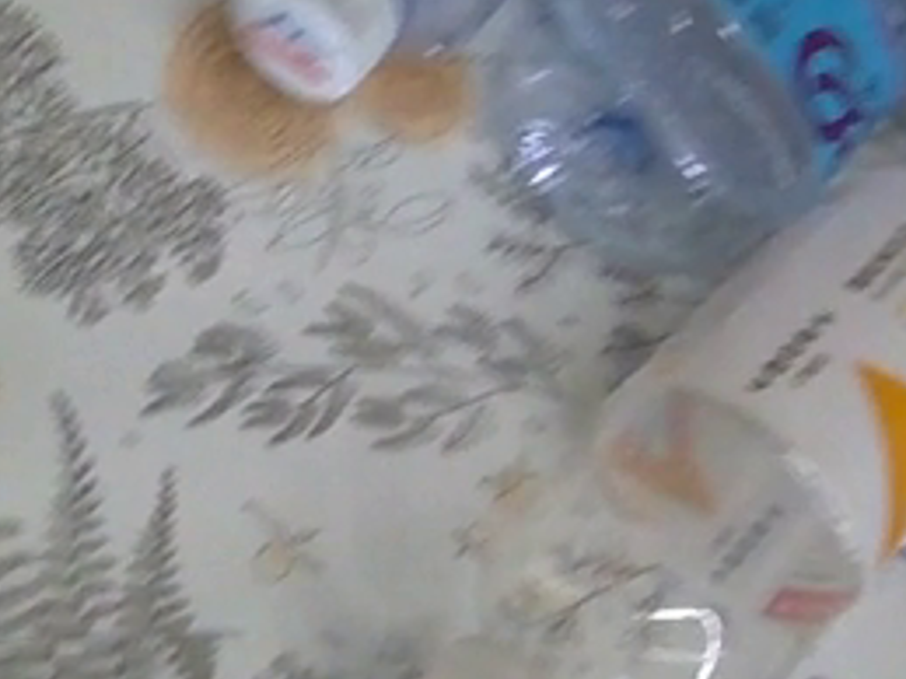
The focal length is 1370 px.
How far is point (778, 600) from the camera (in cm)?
27.6
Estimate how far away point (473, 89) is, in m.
0.33
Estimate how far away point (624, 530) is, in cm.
29.9
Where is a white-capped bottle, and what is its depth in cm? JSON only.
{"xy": [771, 460], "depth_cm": 27.7}
